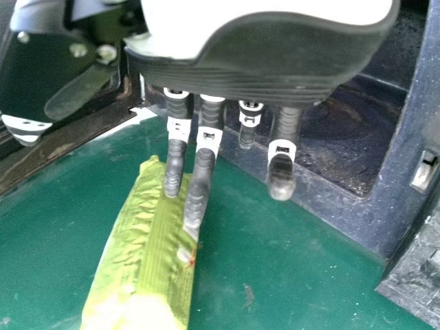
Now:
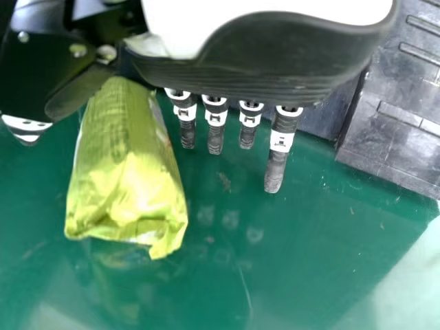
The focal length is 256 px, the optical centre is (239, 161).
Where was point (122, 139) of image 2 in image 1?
[131, 277]
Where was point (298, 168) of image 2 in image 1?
[333, 290]
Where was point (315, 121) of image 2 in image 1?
[369, 235]
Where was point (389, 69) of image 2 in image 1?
out of view
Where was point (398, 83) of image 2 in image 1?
out of view
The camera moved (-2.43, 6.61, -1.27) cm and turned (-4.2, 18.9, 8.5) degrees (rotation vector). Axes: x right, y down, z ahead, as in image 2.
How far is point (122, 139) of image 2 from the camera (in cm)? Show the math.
Match in image 1: (131, 277)
Lens distortion: too large to triangulate
Depth by eye: about 10.6 cm
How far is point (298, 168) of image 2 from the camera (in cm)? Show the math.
Match in image 1: (333, 290)
Lens distortion: too large to triangulate
Depth by eye: about 19.6 cm
